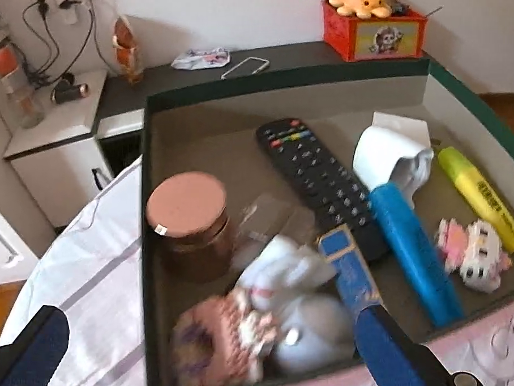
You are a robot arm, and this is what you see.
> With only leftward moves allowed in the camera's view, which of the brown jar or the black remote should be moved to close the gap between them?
The black remote.
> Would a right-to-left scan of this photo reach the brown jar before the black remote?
No.
